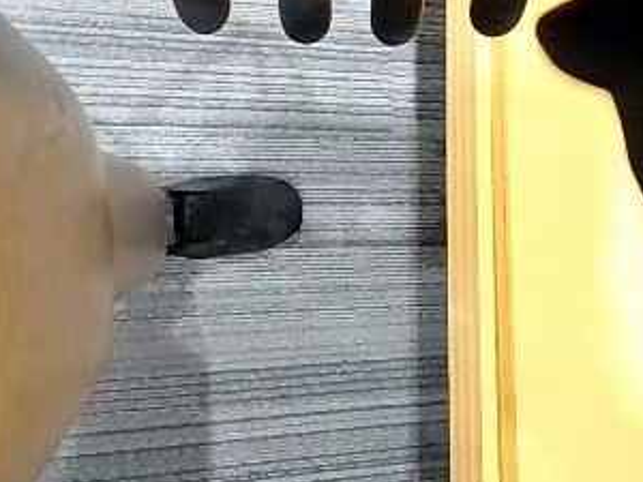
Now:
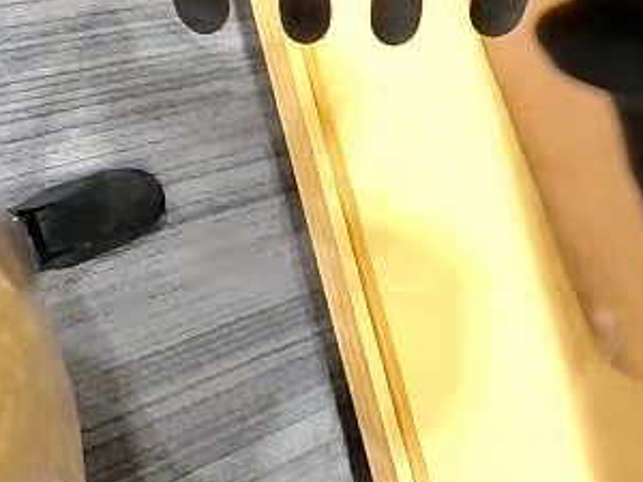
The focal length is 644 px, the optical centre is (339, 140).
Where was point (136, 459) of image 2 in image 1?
[205, 473]
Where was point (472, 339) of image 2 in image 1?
[608, 461]
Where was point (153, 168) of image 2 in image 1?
[298, 184]
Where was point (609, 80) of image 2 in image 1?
on the gripper
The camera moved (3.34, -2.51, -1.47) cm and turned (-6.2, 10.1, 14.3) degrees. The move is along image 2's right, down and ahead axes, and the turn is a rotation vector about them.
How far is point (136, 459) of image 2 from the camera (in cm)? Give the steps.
In image 1: (205, 473)
Lens distortion: small
Without the rotation = (205, 473) rotated by (6.2, -10.1, -14.3) degrees = (172, 437)
Shift in x = 172 - 136 = 36 px
Pixels from centre = 172 - 339 = -167 px
Depth = (focal length * move right - pixels from centre * move ahead) / shift = (644 * 3.34 - (-167) * (-1.47)) / 36 = (2150.96 - 245.49) / 36 = 1905.47 / 36 = 52.9 cm
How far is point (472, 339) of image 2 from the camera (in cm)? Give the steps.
In image 1: (608, 461)
Lens distortion: small
Without the rotation = (608, 461) rotated by (6.2, -10.1, -14.3) degrees = (530, 308)
Shift in x = 530 - 472 = 58 px
Pixels from centre = 530 - 339 = 191 px
Depth = (focal length * move right - pixels from centre * move ahead) / shift = (644 * 3.34 - 191 * (-1.47)) / 58 = (2150.96 - (-280.77)) / 58 = 2431.73 / 58 = 41.9 cm
